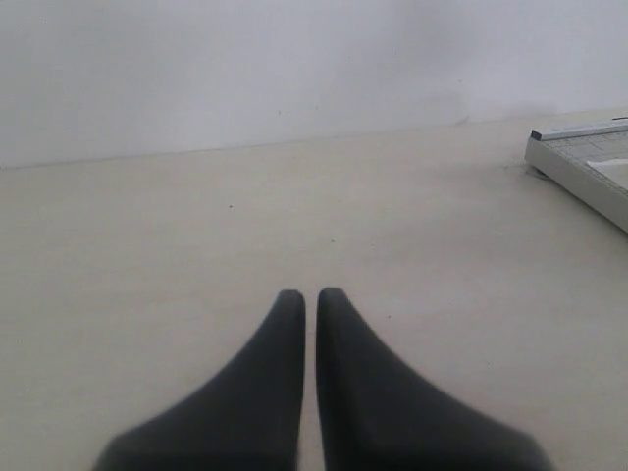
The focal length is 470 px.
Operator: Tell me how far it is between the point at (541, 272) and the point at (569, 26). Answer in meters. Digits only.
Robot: 0.431
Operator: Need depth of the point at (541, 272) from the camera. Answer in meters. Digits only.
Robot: 0.419
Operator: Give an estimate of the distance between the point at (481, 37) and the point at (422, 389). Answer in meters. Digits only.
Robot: 0.677
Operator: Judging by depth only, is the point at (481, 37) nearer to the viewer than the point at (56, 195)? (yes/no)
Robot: No.
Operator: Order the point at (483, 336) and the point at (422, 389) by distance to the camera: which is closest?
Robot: point at (422, 389)
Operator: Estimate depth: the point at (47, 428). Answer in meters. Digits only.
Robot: 0.300
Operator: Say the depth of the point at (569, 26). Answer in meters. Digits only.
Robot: 0.666
